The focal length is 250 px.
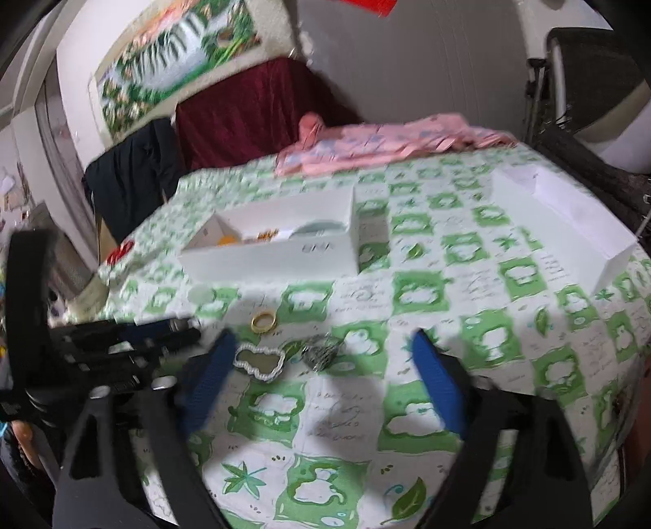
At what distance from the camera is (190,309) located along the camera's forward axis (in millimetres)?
232

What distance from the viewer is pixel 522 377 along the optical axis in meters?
0.105

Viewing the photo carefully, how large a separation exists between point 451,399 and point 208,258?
9.07 inches

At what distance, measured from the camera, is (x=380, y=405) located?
0.411ft

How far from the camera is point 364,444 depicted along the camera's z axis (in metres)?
0.109

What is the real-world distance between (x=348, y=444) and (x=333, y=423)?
17 millimetres

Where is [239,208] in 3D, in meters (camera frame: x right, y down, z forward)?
(-0.105, -0.073, 0.296)

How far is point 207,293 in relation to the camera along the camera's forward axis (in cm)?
24.5

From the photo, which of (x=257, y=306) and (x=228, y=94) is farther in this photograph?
(x=228, y=94)

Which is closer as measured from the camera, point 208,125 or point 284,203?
point 284,203

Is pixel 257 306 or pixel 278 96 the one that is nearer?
pixel 257 306

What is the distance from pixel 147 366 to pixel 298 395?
0.312ft

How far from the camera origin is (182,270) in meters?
0.297

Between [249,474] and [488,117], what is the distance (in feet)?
3.200

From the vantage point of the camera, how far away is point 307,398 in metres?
0.139

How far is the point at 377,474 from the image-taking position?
3.67 inches

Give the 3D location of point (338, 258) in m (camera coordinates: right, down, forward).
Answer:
(0.012, -0.007, 0.207)
